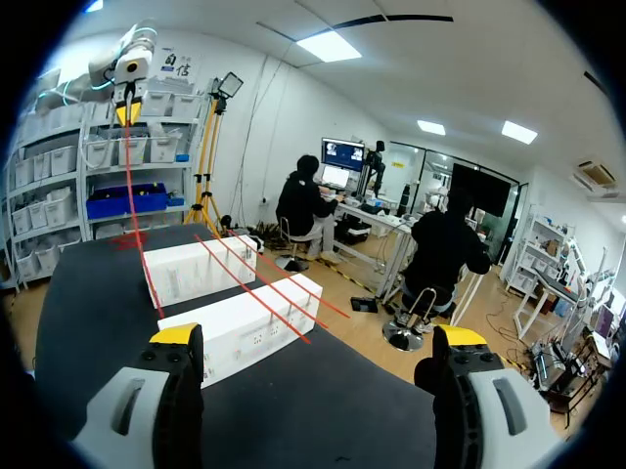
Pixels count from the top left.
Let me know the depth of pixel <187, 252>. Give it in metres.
0.375 m.

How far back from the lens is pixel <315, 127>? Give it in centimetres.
Maybe 323.0 cm.

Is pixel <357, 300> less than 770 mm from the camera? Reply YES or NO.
NO

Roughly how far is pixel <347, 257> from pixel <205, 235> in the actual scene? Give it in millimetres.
2217 mm

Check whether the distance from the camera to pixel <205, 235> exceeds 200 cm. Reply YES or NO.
NO

